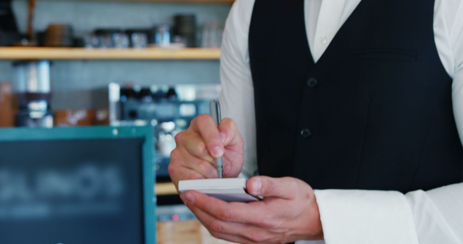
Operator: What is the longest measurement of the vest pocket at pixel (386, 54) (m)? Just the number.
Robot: 0.11
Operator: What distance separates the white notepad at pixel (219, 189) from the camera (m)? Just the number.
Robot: 1.08
